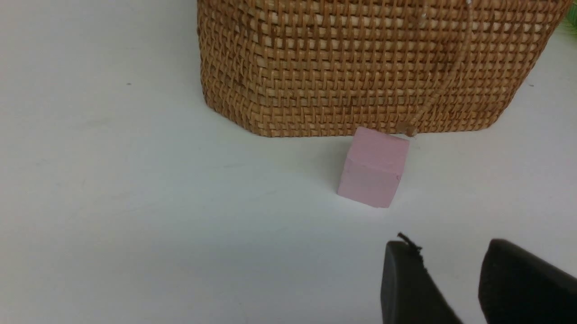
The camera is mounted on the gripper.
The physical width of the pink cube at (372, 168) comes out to 3 cm.
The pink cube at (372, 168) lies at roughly 24 cm from the camera.
